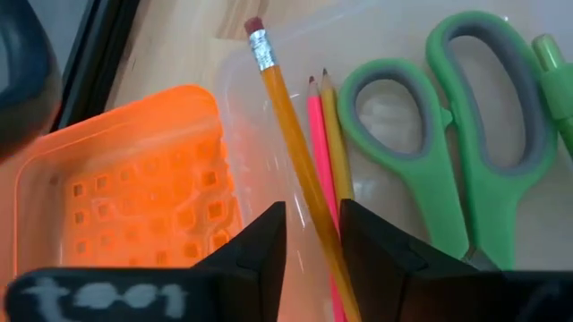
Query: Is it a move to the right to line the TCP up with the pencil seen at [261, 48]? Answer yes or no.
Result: no
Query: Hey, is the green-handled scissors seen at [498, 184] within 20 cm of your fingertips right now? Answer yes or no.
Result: yes
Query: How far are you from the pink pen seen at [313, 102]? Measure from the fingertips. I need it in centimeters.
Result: roughly 5.4 cm
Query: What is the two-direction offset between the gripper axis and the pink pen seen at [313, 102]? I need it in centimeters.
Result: right by 0.1 cm; up by 3.6 cm
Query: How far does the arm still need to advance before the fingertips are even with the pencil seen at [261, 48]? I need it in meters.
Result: roughly 0.014 m
